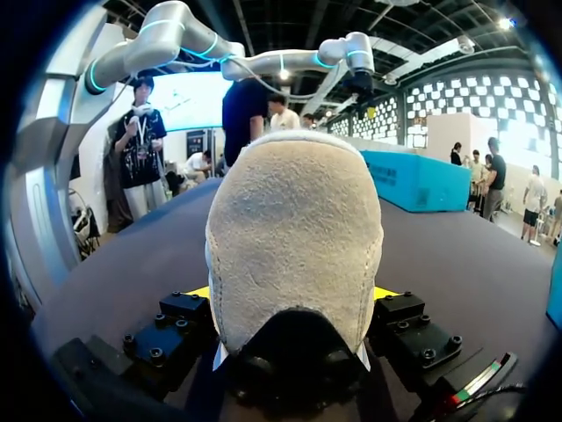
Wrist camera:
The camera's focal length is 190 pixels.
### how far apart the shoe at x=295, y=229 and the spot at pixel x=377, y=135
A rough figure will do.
266 in

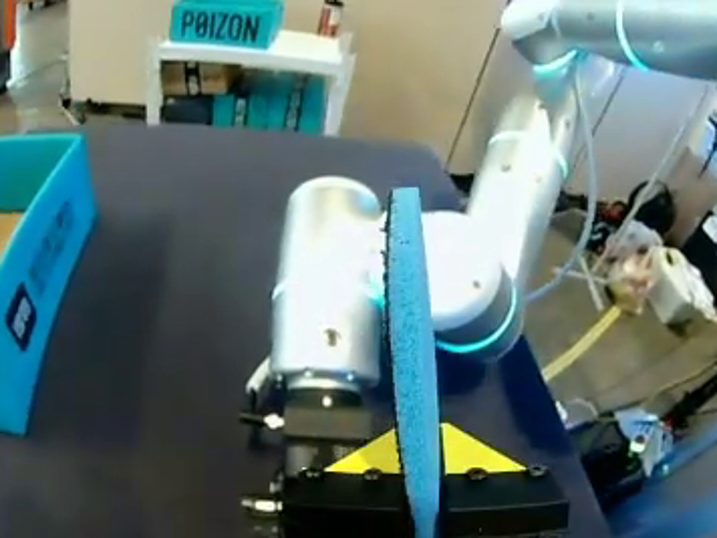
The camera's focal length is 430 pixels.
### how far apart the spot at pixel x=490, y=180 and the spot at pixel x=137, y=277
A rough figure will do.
18 in

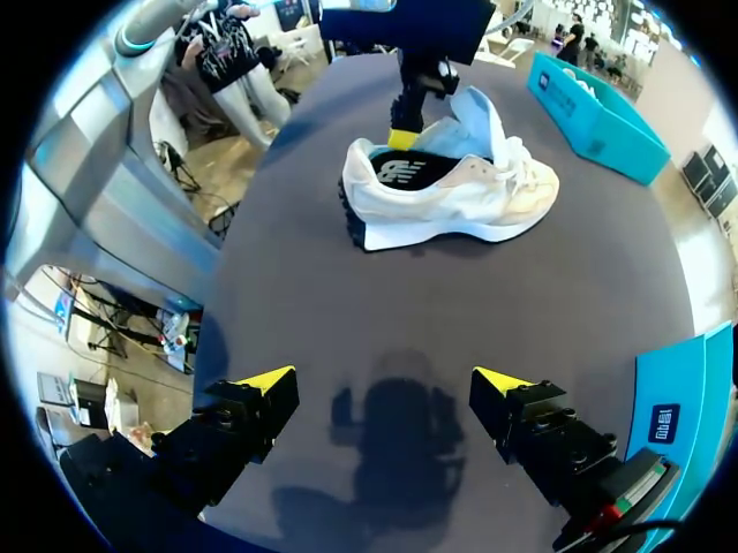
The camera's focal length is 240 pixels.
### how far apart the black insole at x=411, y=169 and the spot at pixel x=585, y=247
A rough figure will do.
11 in

